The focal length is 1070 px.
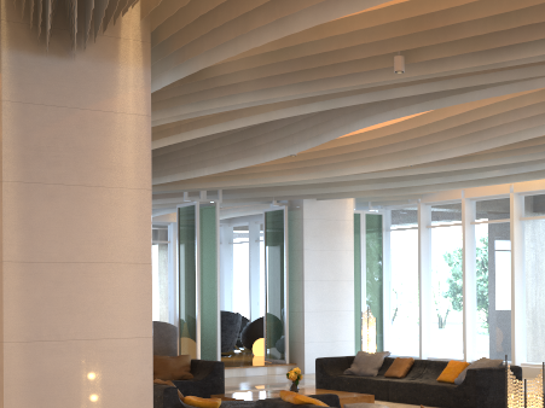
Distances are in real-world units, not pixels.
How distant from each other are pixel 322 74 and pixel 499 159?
645cm

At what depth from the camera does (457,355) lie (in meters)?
21.5

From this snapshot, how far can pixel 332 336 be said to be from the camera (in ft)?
71.6

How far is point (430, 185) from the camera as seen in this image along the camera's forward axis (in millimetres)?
19549

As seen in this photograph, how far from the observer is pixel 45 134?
29.0 ft

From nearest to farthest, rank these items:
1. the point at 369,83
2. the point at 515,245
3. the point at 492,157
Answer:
the point at 369,83 < the point at 492,157 < the point at 515,245

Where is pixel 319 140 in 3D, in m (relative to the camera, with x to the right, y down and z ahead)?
(0.61, -0.80, 13.73)

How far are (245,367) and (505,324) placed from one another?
5.15m

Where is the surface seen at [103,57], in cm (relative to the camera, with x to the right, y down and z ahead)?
(-137, -120, 917)

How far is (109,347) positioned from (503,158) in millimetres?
8368

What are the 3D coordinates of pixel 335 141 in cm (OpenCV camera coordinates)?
(96, -94, 1638)

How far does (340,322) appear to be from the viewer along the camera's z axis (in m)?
22.0

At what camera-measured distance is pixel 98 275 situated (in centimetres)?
900

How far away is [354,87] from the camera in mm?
10030

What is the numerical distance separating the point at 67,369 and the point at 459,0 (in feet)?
14.0

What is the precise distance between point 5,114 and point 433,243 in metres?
14.7

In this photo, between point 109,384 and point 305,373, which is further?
point 305,373

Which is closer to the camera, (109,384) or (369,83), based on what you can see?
(109,384)

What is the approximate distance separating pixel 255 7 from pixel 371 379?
8.77 meters

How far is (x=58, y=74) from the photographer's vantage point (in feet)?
29.4

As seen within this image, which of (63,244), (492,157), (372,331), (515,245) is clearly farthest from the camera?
(515,245)

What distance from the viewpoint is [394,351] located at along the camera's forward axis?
2322 cm

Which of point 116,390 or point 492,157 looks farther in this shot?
point 492,157
